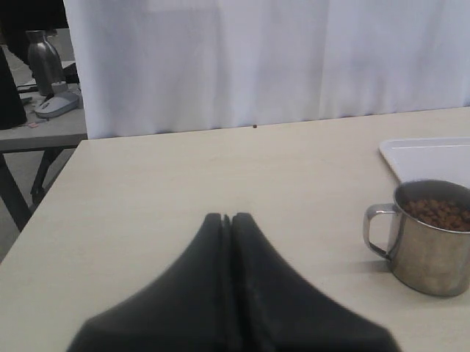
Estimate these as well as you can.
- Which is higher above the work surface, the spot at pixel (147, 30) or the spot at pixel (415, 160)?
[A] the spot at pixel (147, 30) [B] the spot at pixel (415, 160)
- A
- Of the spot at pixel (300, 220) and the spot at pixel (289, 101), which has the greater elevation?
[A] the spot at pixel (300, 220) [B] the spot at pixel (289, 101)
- B
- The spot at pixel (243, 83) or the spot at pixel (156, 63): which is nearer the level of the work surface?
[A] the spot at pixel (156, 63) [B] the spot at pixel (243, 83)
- B
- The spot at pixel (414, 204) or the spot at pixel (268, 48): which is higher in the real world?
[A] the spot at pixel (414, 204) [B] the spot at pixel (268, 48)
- B
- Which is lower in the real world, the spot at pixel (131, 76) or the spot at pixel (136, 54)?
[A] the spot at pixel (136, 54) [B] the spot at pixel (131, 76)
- B
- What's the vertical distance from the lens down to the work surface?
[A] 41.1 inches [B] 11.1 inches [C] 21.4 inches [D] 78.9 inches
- B
